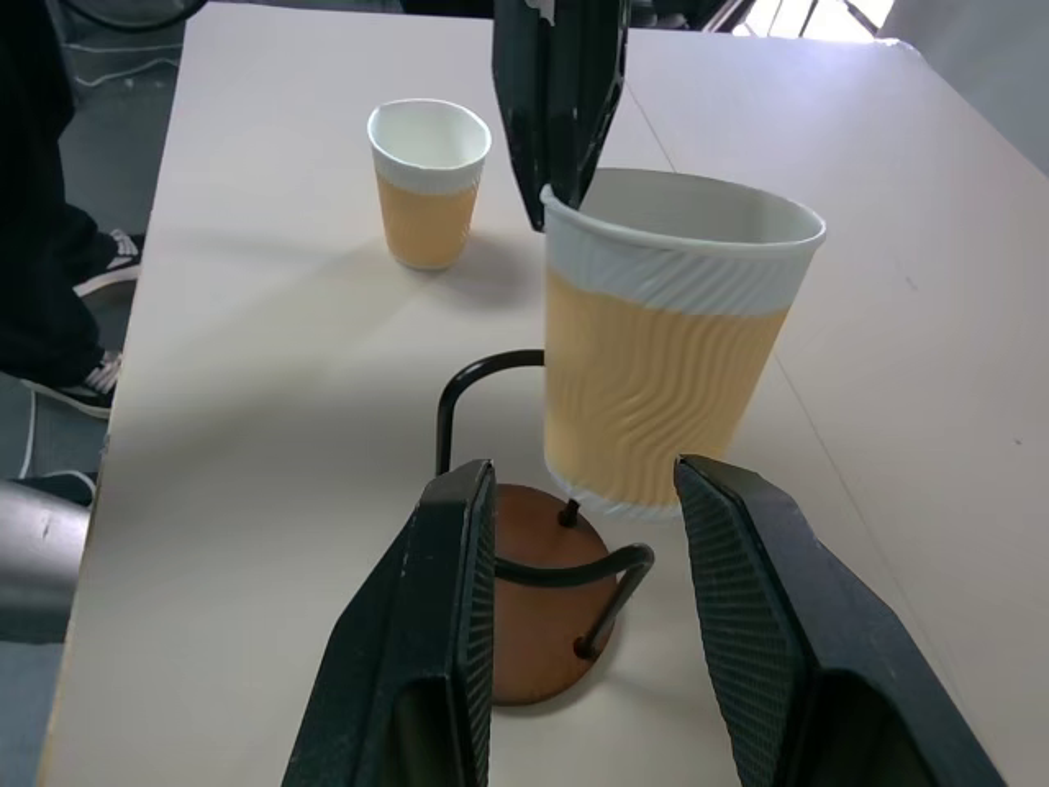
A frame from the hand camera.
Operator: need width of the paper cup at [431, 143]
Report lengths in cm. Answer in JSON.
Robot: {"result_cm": 6.1}
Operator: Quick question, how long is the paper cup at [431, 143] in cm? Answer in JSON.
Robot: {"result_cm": 10.0}
